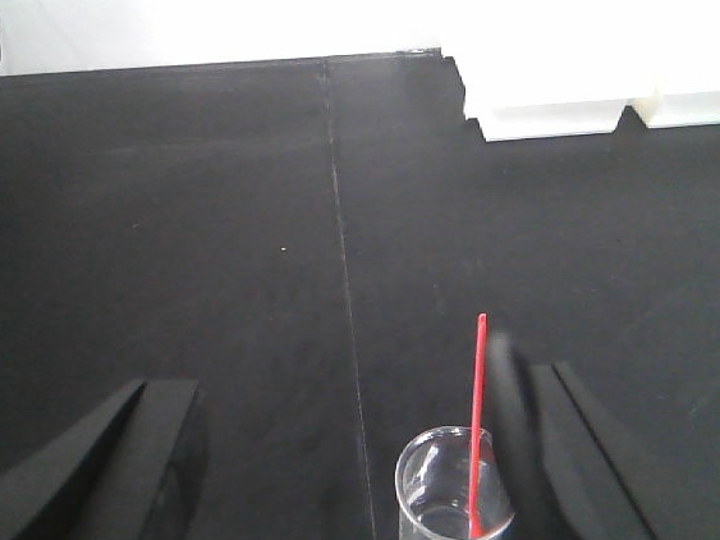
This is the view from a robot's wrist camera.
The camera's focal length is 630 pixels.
depth reading for the spot at [256, 398] - 42 cm
viewer distance to the spot at [531, 387] - 10 cm
the spot at [692, 383] z distance from camera - 42 cm
sensor-to-spot at [564, 138] distance - 62 cm
the spot at [216, 495] camera distance - 38 cm
the spot at [376, 490]/the spot at [307, 105] closer to camera - the spot at [376, 490]
3D distance between the spot at [256, 398] and the spot at [216, 495] - 7 cm
